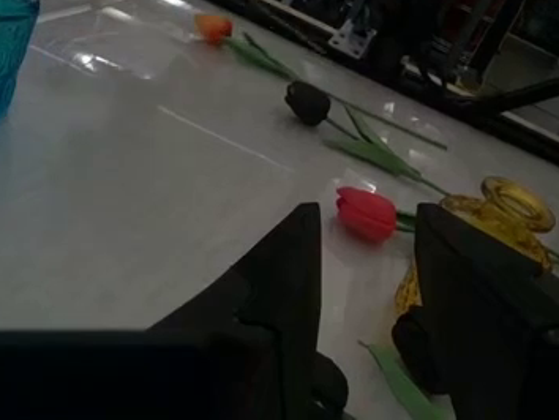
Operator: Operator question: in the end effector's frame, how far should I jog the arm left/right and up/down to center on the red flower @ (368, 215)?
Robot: 0.021 metres to the right, 0.121 metres down
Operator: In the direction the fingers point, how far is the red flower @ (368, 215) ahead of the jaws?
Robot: 0.231 metres
